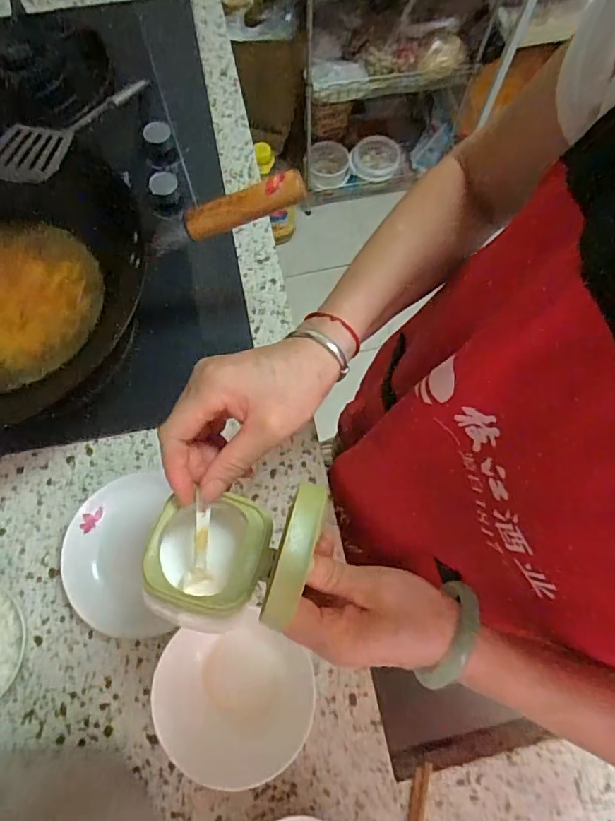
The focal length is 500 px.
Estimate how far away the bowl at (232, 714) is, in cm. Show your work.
Endpoints: (249, 613), (248, 791)
Real size ≈ 17.9 cm
Apparent size = √((249 - 248)² + (791 - 613)²) = 178 px
Distance from the camera = focal length · real size / apparent size = 500 · 17.9 / 178 = 50.3 cm
